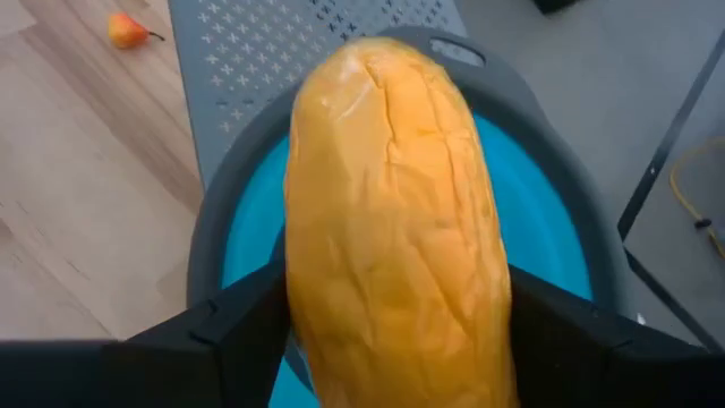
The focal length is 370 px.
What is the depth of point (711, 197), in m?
1.89
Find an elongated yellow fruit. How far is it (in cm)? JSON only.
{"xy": [399, 287], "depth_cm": 7.3}
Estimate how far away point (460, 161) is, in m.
0.08
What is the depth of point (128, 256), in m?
0.33
